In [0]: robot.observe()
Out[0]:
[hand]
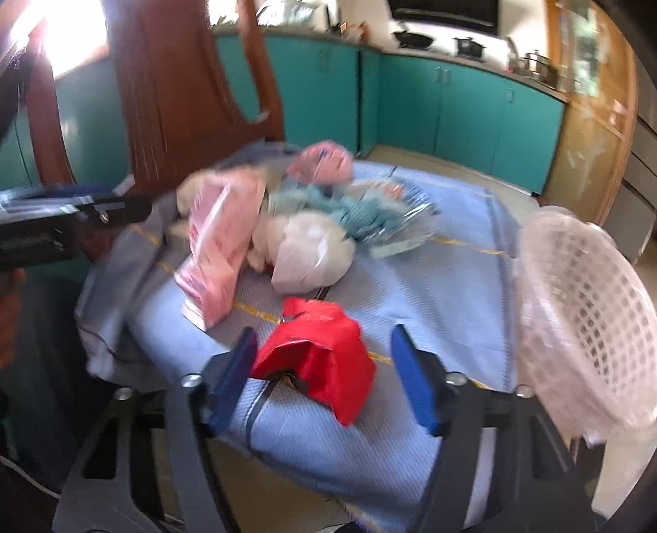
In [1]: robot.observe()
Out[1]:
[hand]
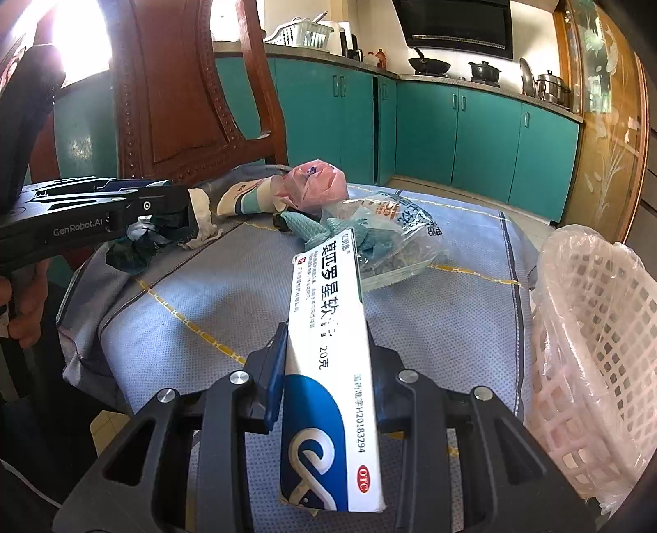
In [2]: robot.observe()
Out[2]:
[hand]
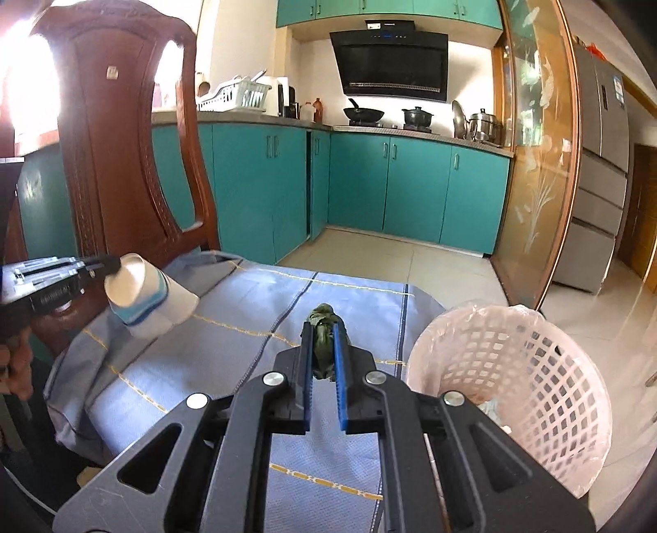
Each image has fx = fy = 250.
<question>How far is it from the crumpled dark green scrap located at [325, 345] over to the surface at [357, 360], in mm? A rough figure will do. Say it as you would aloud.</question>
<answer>Twenty-six millimetres</answer>
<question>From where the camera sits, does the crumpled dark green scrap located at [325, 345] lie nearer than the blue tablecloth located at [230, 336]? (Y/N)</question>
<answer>Y</answer>
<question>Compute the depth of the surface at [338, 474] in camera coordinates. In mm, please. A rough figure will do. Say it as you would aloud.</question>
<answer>One hundred forty-eight millimetres</answer>
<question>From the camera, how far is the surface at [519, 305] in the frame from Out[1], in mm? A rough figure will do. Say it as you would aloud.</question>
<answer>One hundred fifty-one millimetres</answer>
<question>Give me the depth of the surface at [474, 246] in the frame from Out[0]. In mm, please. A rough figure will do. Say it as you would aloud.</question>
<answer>Two hundred thirty-three millimetres</answer>
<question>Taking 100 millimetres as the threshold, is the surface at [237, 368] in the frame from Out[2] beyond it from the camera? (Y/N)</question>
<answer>Y</answer>
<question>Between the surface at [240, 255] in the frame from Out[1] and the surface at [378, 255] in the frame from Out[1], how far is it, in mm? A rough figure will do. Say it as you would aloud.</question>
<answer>One hundred forty-five millimetres</answer>
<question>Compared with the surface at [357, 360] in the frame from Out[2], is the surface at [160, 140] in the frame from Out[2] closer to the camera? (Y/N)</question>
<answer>N</answer>
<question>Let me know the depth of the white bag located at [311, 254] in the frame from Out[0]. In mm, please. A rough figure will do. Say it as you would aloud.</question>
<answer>One hundred seventy-seven millimetres</answer>
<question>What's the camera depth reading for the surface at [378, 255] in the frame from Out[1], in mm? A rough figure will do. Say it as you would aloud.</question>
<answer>One hundred eighty-seven millimetres</answer>
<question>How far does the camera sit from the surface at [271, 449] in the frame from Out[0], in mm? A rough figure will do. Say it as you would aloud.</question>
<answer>One hundred seventeen millimetres</answer>
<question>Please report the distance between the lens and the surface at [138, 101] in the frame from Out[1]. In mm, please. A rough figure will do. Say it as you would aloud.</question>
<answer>One hundred eighty-eight millimetres</answer>
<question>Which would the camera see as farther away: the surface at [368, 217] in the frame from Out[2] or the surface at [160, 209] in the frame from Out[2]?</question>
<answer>The surface at [368, 217] in the frame from Out[2]</answer>
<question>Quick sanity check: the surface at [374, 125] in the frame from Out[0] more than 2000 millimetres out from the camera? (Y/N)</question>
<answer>N</answer>
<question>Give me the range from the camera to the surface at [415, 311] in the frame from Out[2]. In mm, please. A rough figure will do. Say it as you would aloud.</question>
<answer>Three hundred forty-nine millimetres</answer>
